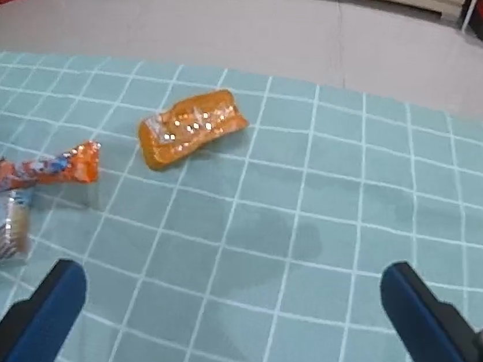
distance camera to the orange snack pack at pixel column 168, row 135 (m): 0.30
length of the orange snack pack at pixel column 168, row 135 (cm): 9
